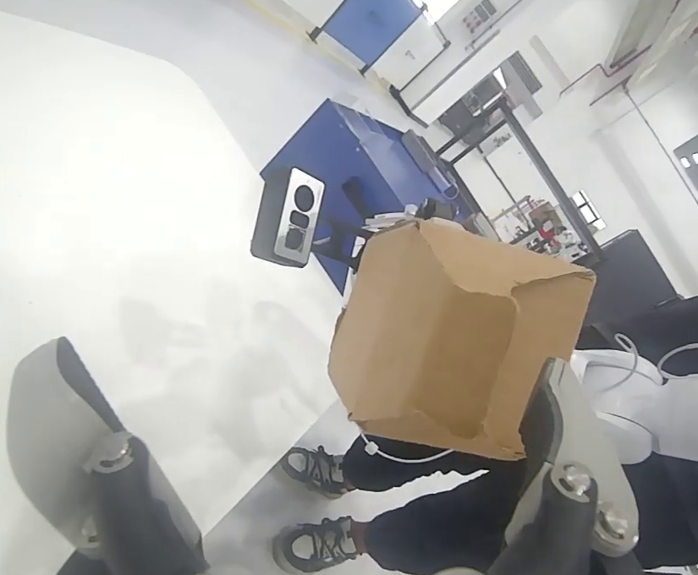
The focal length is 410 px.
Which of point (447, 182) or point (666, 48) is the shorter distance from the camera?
point (447, 182)

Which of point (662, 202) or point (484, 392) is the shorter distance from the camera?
point (484, 392)

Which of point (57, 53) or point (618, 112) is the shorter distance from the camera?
point (57, 53)

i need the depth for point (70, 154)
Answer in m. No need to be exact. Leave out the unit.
0.4

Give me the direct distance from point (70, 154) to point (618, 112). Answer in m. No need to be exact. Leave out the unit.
7.4

